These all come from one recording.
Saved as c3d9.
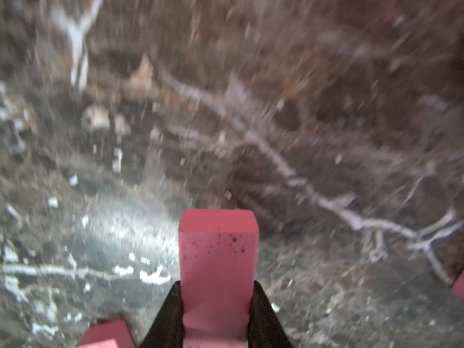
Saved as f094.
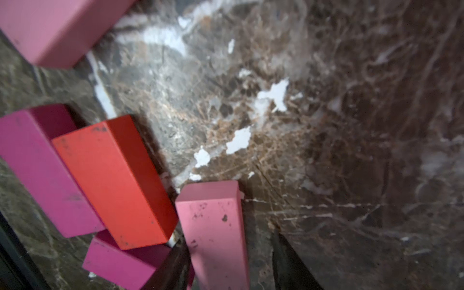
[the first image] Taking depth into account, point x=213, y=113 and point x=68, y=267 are 138 millimeters apart.
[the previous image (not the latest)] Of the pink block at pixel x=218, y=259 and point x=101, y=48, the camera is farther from point x=101, y=48.
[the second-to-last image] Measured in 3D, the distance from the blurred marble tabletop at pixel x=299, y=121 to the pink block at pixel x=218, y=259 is 85 millimeters.
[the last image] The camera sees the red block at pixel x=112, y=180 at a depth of 72 millimeters.
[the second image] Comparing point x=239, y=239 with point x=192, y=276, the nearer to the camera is point x=239, y=239.
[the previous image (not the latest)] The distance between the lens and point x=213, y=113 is 114 millimeters.
